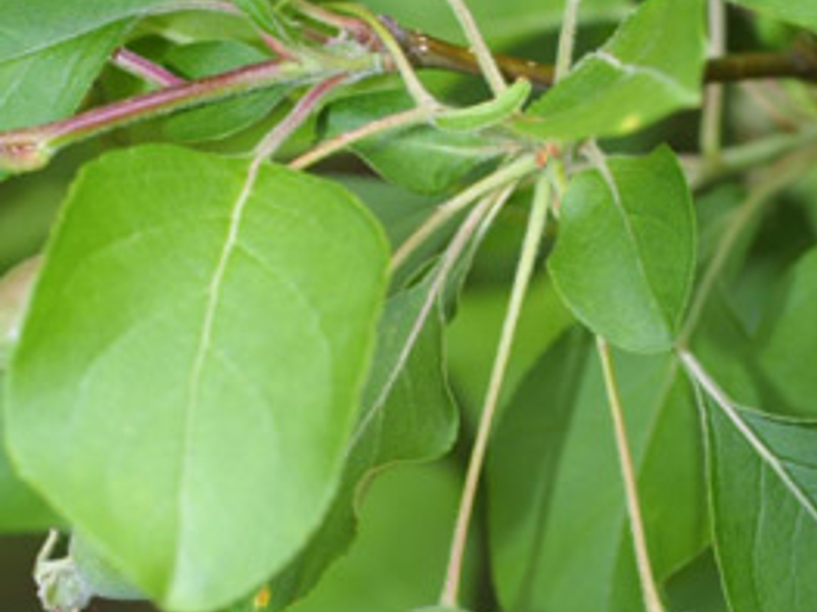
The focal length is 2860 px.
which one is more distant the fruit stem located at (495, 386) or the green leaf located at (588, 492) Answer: The green leaf
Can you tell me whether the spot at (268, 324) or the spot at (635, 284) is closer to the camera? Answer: The spot at (268, 324)
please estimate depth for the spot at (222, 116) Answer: 9.5 in
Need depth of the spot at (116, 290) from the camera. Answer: 7.8 in
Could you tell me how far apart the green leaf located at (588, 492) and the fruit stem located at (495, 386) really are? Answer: 1.9 in
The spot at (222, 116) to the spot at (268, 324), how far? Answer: 1.9 in
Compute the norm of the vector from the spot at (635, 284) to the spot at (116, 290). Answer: 1.9 in
